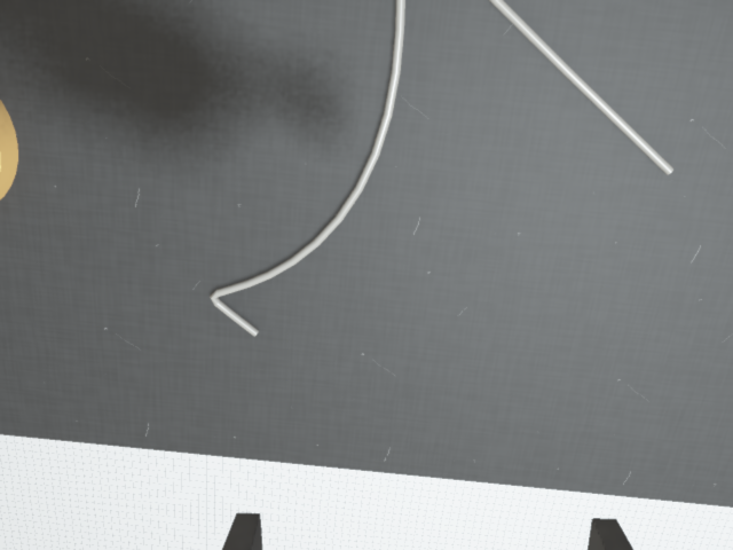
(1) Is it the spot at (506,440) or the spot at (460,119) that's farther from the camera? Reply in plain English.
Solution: Looking at the spot at (506,440) and the spot at (460,119), the one further back is the spot at (506,440).
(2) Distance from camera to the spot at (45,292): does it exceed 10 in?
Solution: yes
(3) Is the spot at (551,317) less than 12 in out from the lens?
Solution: no
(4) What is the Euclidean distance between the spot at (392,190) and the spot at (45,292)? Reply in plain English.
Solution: In the real scene, the spot at (392,190) and the spot at (45,292) are separated by 8 in, point to point.
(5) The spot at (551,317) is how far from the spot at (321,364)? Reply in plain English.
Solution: The spot at (321,364) and the spot at (551,317) are 5 in apart.
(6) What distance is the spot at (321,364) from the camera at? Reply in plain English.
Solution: Looking through the camera, the spot at (321,364) is about 16 in away.
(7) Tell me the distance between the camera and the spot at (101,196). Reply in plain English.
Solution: The camera depth at the spot at (101,196) is 14 in.
